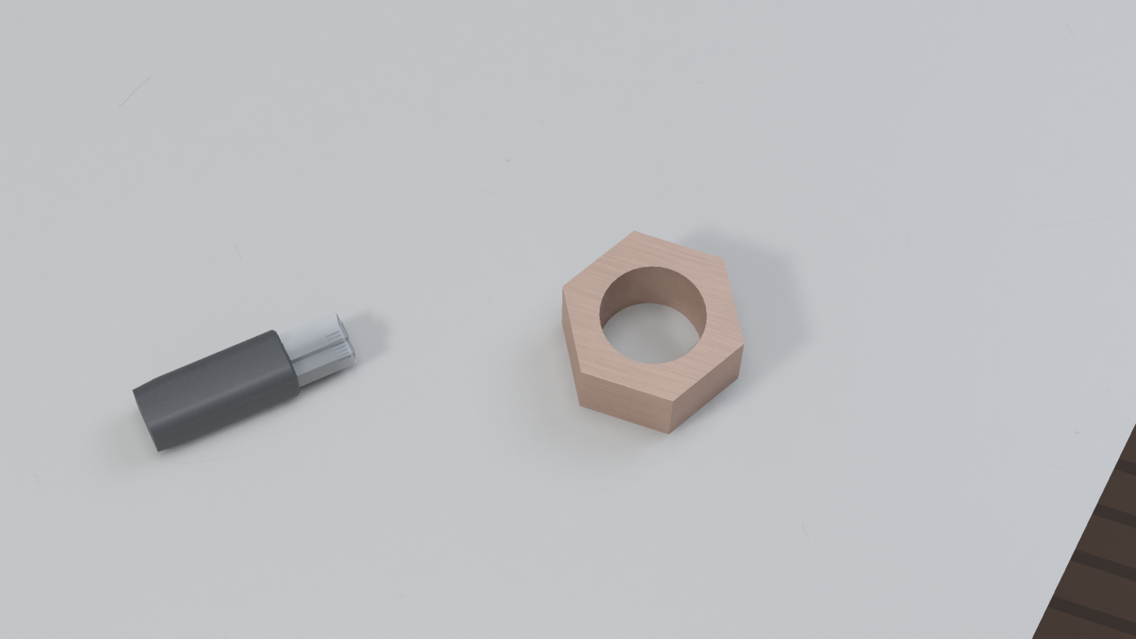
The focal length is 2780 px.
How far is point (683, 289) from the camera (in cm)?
65.6
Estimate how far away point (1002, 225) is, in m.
0.679
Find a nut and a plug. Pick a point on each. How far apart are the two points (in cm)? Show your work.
Nut: at (669, 285), depth ≈ 65.8 cm
Plug: at (241, 380), depth ≈ 64.4 cm
Difference in the image plane ≈ 10.2 cm
Depth difference = 65.8 − 64.4 = 1.4 cm
Total distance = √(difference in the image plane² + depth difference²) = √(10.2² + 1.4²) = 10.3 cm
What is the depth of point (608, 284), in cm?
64.8
